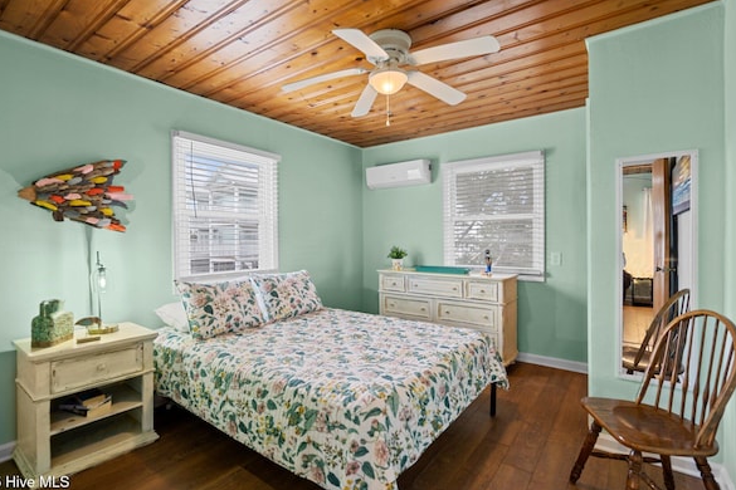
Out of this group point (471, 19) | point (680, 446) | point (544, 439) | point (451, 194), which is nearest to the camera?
point (680, 446)

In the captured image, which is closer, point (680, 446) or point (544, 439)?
point (680, 446)

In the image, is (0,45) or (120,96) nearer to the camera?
(0,45)

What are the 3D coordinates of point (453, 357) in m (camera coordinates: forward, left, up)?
(2.20, -0.50, -0.66)

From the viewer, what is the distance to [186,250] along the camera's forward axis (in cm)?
298

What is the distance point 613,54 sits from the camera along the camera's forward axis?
2.21 m

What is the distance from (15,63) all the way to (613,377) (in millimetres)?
4067

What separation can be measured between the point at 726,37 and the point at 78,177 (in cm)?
379

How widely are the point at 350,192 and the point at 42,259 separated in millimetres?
3130

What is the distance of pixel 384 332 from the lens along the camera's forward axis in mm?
2662

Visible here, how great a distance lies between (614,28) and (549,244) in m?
2.02

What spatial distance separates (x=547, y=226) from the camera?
145 inches

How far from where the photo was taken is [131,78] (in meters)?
2.62

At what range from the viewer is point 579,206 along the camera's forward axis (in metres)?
3.51

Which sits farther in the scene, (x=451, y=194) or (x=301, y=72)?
(x=451, y=194)

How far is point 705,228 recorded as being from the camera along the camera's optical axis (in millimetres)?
2004

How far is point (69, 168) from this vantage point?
2.33 meters

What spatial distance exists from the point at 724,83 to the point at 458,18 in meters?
1.41

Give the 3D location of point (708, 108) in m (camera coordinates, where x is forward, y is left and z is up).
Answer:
(1.99, -1.80, 0.73)

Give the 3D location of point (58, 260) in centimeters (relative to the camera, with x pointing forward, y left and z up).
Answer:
(229, 199, -10)

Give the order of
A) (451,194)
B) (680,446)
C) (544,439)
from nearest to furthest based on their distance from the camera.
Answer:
1. (680,446)
2. (544,439)
3. (451,194)

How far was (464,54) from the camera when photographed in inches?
70.1

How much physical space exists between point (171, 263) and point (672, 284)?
3.35 meters
